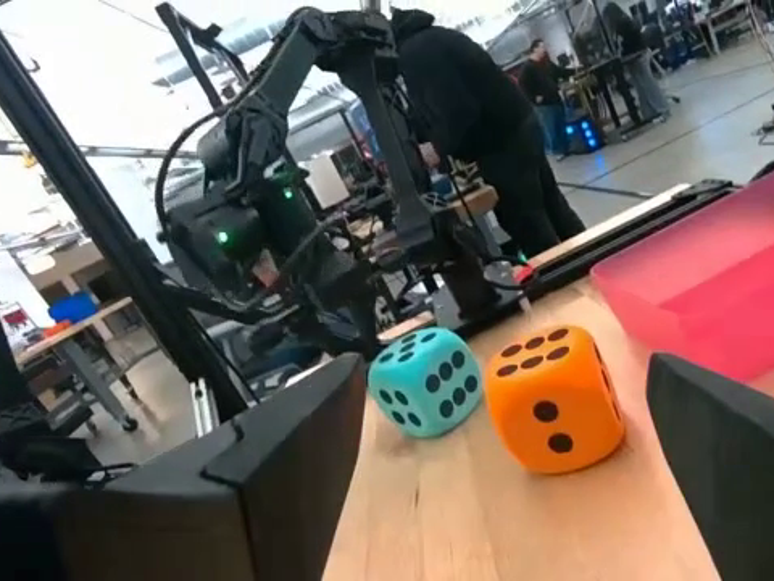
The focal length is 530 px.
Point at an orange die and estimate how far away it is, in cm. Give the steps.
Position in the image: (550, 396)
Endpoints: (494, 425), (608, 381)
Span in the image = sqrt((608 - 494)**2 + (425 - 381)**2) = 122 px
Physical span ~ 8.4 cm
Distance = focal length * physical span / span in the image = 530 * 8.4 / 122 = 36.5 cm
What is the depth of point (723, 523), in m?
0.082
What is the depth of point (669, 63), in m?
5.318
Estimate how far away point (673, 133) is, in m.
4.823
